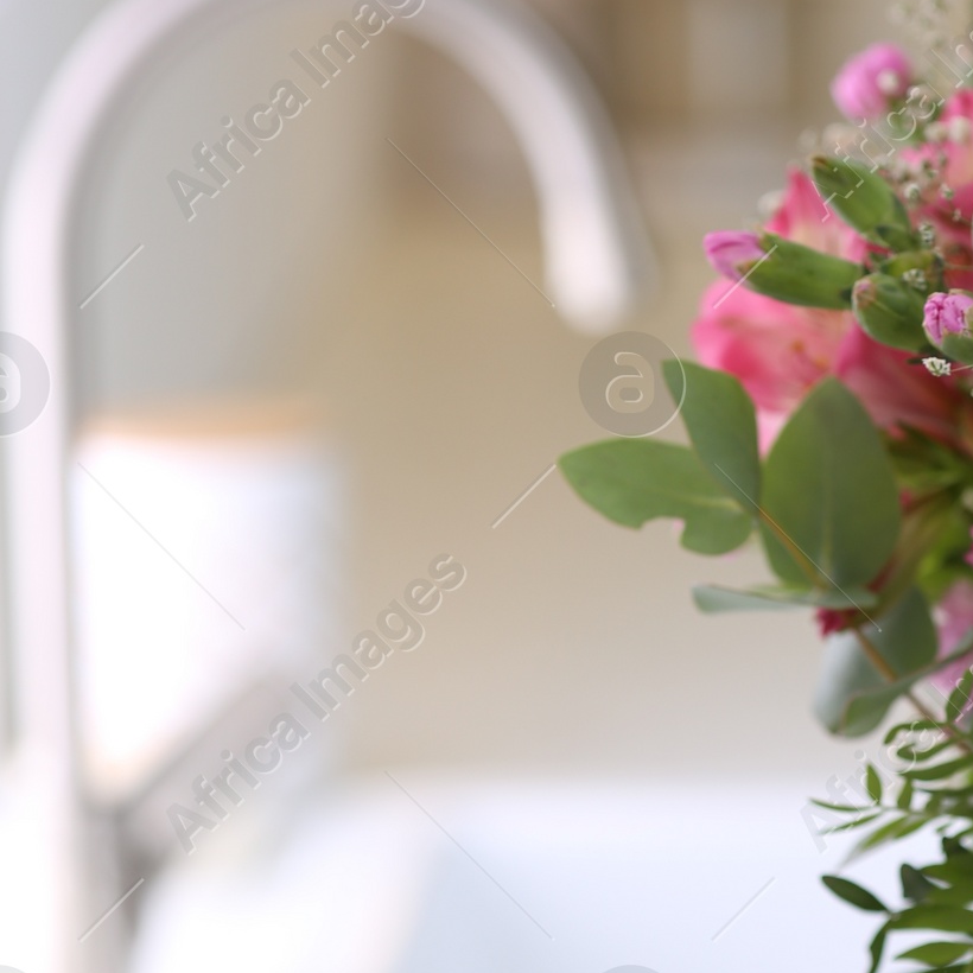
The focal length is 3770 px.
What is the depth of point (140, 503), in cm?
166.0
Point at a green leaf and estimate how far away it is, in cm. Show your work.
Pixel: (830, 495)
Edge pixels: (824, 381), (840, 599)
Span in pixels = sqrt((840 - 824)^2 + (599 - 381)^2) = 219 px
True span ≈ 4.3 cm
Distance = focal length * true span / span in pixels = 3770 * 4.3 / 219 = 74.0 cm
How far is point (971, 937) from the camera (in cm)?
76.3
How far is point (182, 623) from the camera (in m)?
1.631
